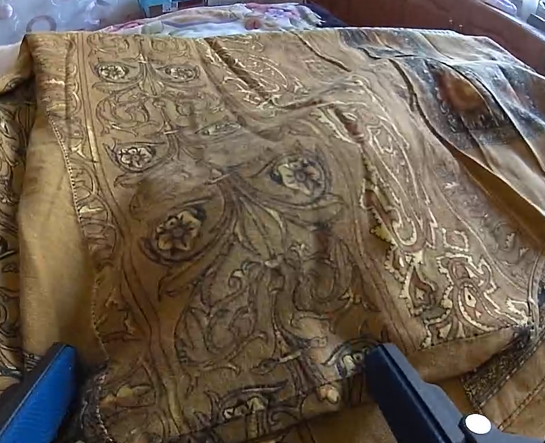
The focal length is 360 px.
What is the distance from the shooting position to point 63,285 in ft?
0.331

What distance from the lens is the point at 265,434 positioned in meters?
0.090

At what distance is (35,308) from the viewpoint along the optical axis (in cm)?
9.1

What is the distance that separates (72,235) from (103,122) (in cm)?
6.6

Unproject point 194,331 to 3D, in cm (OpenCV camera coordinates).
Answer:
(-2.3, 3.2, 10.1)

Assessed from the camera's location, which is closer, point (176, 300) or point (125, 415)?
point (125, 415)

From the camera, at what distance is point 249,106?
0.619 ft

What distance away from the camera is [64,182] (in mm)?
121

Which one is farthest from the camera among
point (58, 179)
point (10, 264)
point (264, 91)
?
point (264, 91)

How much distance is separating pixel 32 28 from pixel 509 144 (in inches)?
72.33

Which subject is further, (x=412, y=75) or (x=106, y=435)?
(x=412, y=75)

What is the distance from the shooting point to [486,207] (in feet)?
0.529

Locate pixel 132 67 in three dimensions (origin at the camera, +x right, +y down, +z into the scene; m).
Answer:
(-0.078, -0.092, 0.186)

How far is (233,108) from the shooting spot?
18.5 cm

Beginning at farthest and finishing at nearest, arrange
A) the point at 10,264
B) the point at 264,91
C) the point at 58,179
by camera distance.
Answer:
the point at 264,91 → the point at 58,179 → the point at 10,264

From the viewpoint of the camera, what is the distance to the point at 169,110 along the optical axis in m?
0.175

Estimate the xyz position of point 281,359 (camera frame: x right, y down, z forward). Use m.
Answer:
(0.003, 0.040, 0.099)

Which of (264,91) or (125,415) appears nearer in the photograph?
(125,415)

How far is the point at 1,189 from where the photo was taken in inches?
4.40

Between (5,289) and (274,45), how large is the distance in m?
0.246

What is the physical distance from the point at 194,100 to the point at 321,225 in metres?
0.110

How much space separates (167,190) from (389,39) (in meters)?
0.286

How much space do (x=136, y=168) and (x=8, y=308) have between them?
0.076 meters
